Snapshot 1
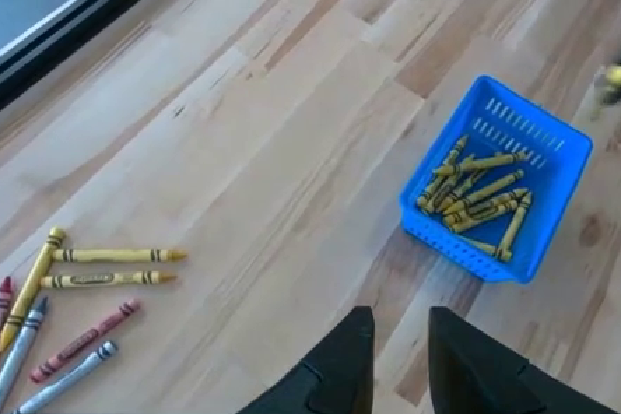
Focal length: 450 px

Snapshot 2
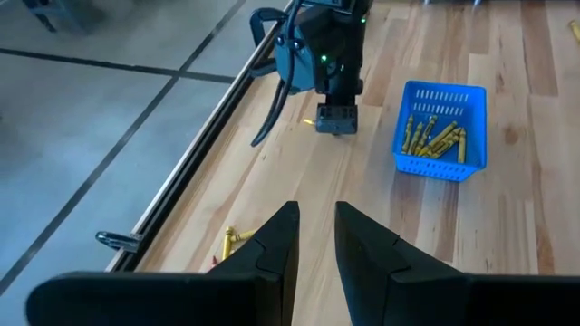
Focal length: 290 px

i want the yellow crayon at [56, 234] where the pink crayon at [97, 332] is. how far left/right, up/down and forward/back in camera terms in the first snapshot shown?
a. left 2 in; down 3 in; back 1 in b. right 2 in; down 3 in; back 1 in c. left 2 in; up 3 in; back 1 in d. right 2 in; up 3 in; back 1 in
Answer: b.
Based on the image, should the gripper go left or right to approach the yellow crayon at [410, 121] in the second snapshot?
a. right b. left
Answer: a.
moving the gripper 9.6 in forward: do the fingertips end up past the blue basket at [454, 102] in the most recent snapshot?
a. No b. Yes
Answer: a.
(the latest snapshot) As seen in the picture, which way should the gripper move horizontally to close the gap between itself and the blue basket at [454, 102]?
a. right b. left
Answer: a.
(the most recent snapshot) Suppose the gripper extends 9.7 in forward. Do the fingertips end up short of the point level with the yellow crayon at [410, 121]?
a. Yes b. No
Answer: a.
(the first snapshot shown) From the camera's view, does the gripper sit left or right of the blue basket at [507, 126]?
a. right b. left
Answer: b.
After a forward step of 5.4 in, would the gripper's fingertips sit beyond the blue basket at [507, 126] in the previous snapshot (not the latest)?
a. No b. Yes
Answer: a.
